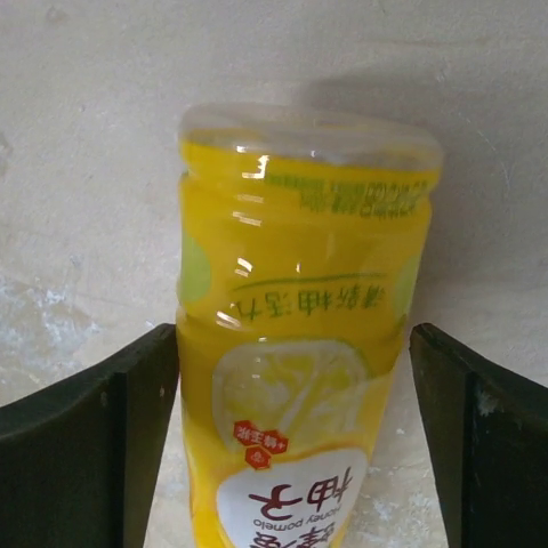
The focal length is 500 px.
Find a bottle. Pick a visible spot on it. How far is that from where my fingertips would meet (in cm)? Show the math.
Where the fingertips would meet: at (296, 333), depth ~ 15.0 cm
Bottle: at (307, 183), depth ~ 10.7 cm
Ahead = object depth - fingertip depth = 10.7 - 15.0 = -4.3 cm
Right of the fingertips ~ 0.3 cm
Down from the fingertips ~ -3.7 cm
Distance = sqrt(ahead**2 + right**2 + down**2) = sqrt((-4.3)**2 + 0.3**2 + (-3.7)**2) = 5.7 cm
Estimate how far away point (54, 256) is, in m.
0.22
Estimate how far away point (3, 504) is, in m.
0.06
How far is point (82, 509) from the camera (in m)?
0.08
